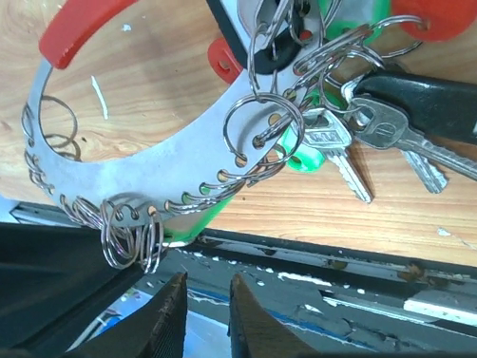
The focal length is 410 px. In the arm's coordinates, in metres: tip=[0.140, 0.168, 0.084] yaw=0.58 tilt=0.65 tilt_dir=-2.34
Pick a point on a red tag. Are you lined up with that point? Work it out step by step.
Red tag: at (442, 26)
Going straight down, the gripper lands at: (301, 168)
Offset right in the picture ~ 0.029 m
Offset up in the picture ~ 0.075 m
Picture right, in the arm's axes = (cos(yaw), sin(yaw)) = (cos(0.58), sin(0.58)) = (0.836, 0.548)
Picture up, in the arm's axes = (-sin(yaw), cos(yaw)) = (-0.548, 0.836)
Move = offset right * picture right + offset up * picture up = 0.029 * (0.836, 0.548) + 0.075 * (-0.548, 0.836) = (-0.017, 0.079) m
Goal = tip + move = (0.140, 0.168) + (-0.017, 0.079) = (0.123, 0.247) m
Distance to move = sqrt((-0.017)**2 + 0.079**2) = 0.081 m
Lined up (within 0.02 m)? 0.081 >= 0.02, so no
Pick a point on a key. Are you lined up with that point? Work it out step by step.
Key: at (389, 132)
Going straight down, the gripper lands at: (301, 168)
Offset right in the picture ~ 0.027 m
Offset up in the picture ~ 0.038 m
Picture right, in the arm's axes = (cos(yaw), sin(yaw)) = (cos(0.58), sin(0.58)) = (0.836, 0.548)
Picture up, in the arm's axes = (-sin(yaw), cos(yaw)) = (-0.548, 0.836)
Move = offset right * picture right + offset up * picture up = 0.027 * (0.836, 0.548) + 0.038 * (-0.548, 0.836) = (0.002, 0.047) m
Goal = tip + move = (0.140, 0.168) + (0.002, 0.047) = (0.142, 0.215) m
Distance to move = sqrt(0.002**2 + 0.047**2) = 0.047 m
Lined up (within 0.02 m)? 0.047 >= 0.02, so no
